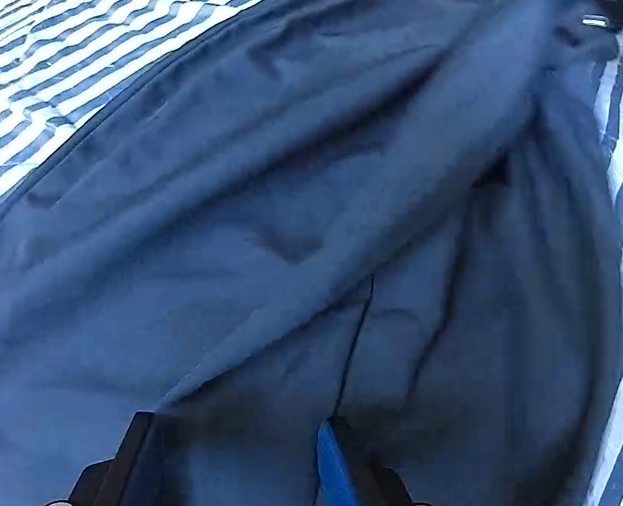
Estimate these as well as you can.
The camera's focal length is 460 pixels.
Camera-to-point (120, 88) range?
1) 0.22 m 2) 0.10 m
1)
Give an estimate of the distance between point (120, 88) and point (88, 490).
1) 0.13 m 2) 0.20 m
2)
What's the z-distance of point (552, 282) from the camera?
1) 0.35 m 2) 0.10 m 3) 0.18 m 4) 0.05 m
3)
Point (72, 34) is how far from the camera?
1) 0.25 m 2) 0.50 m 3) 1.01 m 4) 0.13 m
1)
